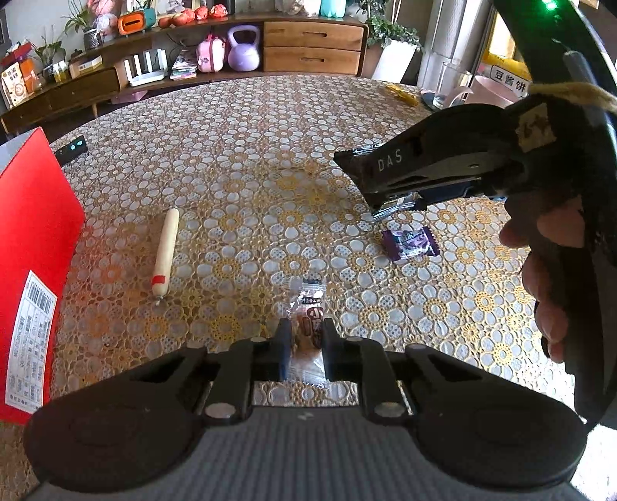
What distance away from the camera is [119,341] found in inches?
6.28

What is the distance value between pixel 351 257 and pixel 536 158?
15.0 cm

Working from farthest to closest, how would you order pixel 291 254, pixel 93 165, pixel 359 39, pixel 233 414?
1. pixel 359 39
2. pixel 93 165
3. pixel 291 254
4. pixel 233 414

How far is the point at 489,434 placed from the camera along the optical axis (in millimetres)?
44

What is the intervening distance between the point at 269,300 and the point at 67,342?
0.160 metres

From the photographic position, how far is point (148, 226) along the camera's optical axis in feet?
0.719

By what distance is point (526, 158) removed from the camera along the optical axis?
7.8 cm

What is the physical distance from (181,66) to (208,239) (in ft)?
4.937

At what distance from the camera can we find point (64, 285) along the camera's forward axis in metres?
0.178

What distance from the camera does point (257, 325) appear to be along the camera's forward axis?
0.176m

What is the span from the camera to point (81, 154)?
0.287m

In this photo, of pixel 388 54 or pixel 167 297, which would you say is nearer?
pixel 167 297

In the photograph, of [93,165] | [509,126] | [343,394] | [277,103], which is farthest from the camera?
[277,103]

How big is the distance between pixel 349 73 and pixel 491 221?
1.405 metres

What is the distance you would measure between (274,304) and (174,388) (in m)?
0.121

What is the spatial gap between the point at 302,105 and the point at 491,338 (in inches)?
13.94

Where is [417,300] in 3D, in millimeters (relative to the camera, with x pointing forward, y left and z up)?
(193, -80, -30)

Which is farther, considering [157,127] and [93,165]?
[157,127]

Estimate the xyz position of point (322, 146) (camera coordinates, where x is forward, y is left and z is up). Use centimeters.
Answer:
(29.8, -1.9, 12.0)

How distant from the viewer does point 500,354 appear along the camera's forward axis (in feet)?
0.552

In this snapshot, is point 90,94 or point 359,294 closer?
point 359,294

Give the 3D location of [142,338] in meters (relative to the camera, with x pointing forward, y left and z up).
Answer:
(0.163, 0.107, -0.054)

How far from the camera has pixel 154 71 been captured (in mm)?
1259
